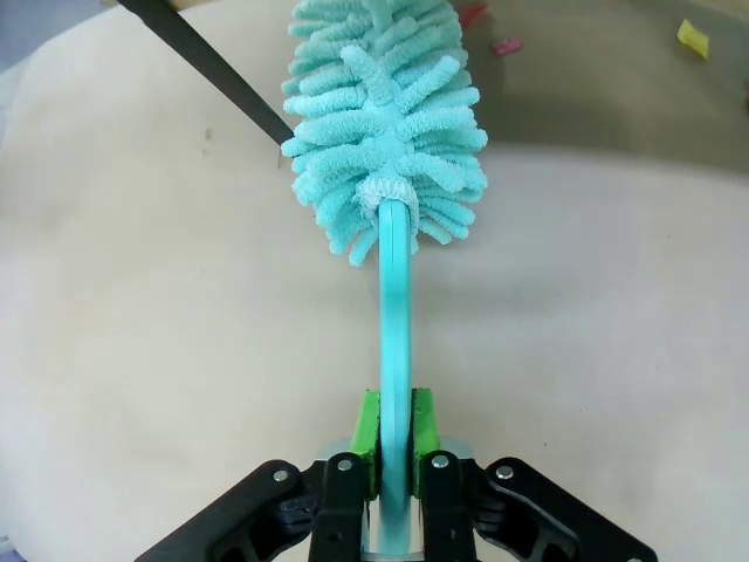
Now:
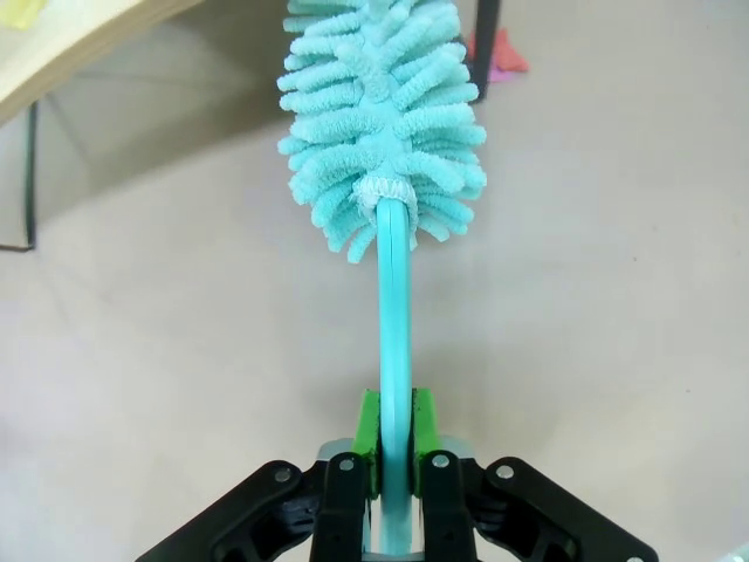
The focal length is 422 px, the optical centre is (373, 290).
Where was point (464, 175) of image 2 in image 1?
moved
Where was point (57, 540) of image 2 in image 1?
out of view
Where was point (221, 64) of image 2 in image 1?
[678, 72]
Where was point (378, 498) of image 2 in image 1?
moved
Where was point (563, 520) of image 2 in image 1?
on the gripper
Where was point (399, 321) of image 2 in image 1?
moved
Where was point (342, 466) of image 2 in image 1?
on the gripper
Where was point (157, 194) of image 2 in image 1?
[605, 185]
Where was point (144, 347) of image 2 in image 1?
[541, 382]
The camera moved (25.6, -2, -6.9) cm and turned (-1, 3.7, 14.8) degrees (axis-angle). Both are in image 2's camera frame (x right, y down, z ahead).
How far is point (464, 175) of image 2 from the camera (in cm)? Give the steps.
In image 1: it moved, so can't triangulate
Estimated depth ≈ 13.1 cm
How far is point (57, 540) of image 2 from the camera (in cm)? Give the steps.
In image 1: out of view, so can't triangulate
Estimated depth ≈ 31.2 cm
